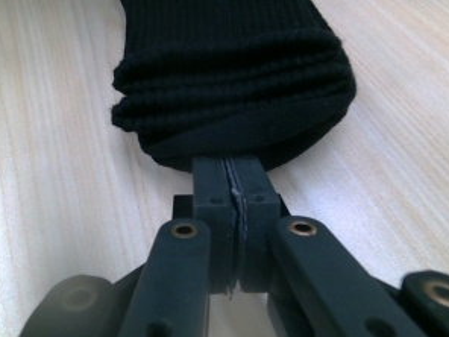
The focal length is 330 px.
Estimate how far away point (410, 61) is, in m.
0.133
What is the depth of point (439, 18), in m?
0.143
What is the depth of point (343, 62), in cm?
9.7
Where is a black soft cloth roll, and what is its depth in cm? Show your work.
Pixel: (235, 81)
Endpoints: (114, 72), (352, 72)
Size in the image = 352 − 114 = 238 px
Actual size ≈ 7.1 cm
Distance from the camera = focal length × actual size / size in the image = 330 × 7.1 / 238 = 9.8 cm
